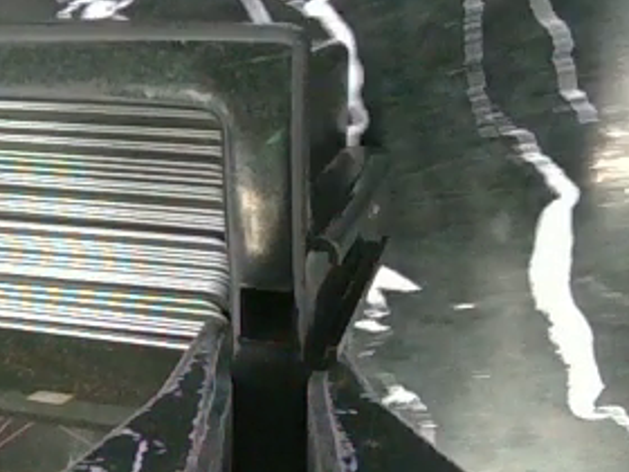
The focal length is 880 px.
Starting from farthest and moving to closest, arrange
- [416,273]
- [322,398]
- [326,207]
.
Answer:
1. [416,273]
2. [326,207]
3. [322,398]

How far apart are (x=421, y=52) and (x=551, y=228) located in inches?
1.71

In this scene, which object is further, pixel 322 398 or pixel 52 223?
pixel 52 223

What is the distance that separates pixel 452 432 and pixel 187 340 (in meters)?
0.072

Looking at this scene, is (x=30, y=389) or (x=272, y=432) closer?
(x=272, y=432)

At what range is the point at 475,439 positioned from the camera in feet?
0.642

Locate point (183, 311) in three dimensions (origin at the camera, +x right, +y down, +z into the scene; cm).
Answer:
(-2.3, 1.3, 15.2)

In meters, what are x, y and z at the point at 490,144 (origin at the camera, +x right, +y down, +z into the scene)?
(0.035, -0.018, 0.175)

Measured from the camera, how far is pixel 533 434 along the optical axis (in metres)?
0.192

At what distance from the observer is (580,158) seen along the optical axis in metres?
0.172

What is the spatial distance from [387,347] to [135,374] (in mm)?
58

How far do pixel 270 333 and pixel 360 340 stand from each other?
8.1cm

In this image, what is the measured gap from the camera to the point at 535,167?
6.86 inches

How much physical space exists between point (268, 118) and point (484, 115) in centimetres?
7.8

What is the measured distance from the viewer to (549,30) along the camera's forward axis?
0.544ft

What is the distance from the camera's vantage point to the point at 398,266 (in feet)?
0.615

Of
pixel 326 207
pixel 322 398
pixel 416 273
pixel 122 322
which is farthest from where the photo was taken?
pixel 416 273

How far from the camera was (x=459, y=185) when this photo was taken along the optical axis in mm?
179

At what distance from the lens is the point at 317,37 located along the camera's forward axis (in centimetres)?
17.6

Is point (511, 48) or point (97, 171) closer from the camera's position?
point (97, 171)

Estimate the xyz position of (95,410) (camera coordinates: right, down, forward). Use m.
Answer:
(-0.043, 0.035, 0.173)

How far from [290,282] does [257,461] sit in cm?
2.6

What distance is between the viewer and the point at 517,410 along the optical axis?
191 millimetres
